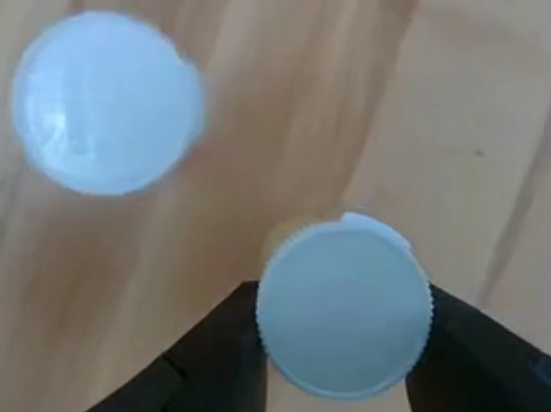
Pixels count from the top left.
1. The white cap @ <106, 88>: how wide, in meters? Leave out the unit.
0.026
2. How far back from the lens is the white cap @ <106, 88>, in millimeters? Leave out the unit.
85
